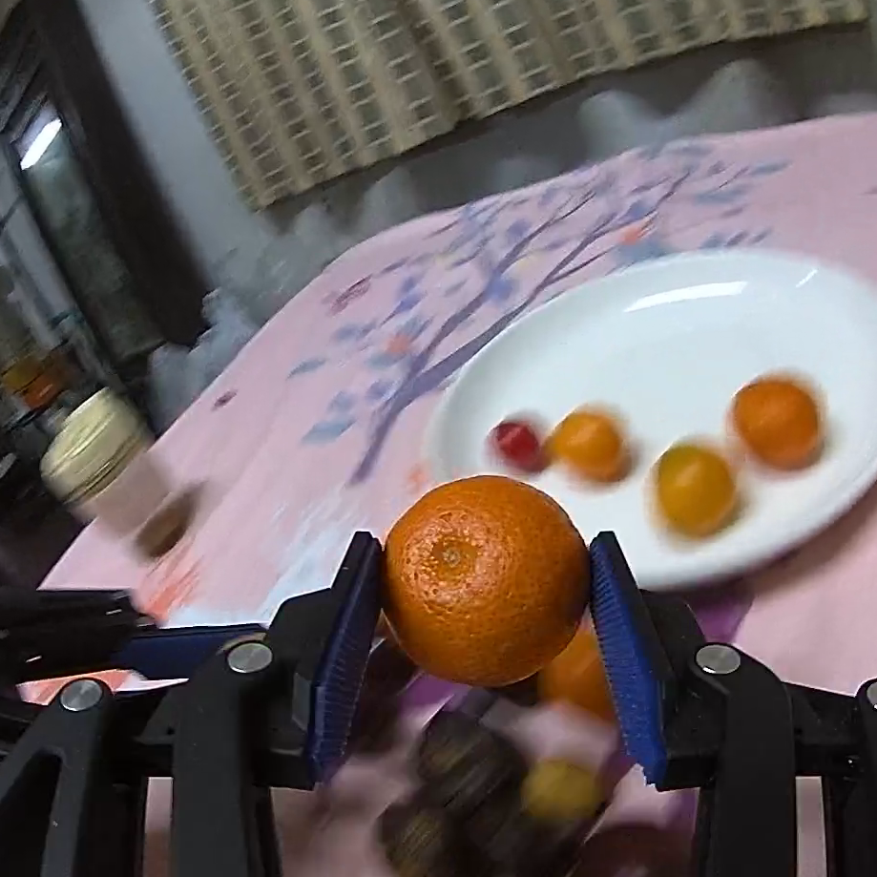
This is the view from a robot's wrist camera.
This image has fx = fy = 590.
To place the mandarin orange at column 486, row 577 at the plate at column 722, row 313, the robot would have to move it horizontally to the right in the image.
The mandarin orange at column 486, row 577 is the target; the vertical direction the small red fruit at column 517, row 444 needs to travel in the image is down.
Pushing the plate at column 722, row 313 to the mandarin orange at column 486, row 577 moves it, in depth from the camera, closer
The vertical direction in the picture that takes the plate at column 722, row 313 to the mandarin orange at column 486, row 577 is down.
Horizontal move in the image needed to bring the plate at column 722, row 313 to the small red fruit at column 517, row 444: left.
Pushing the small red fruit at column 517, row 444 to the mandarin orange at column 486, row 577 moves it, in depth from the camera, closer
